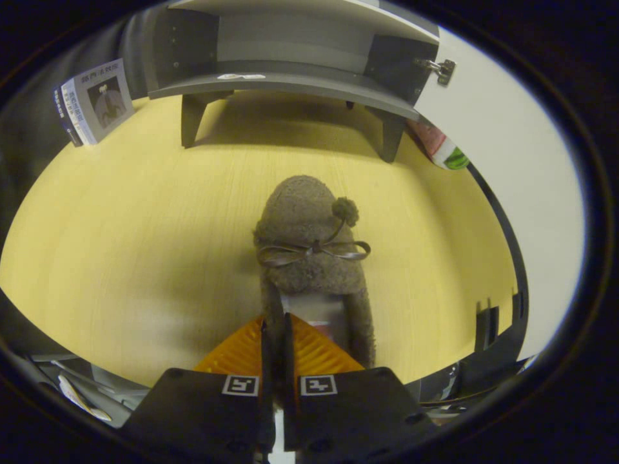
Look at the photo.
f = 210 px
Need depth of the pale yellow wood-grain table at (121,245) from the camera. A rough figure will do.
It's 0.16 m away.
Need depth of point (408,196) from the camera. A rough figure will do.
It's 0.28 m away.
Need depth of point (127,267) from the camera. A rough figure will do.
It's 0.15 m away.
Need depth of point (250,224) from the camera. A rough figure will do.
It's 0.21 m away.
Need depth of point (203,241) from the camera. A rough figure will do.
It's 0.19 m away.
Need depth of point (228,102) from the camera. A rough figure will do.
It's 0.35 m away.
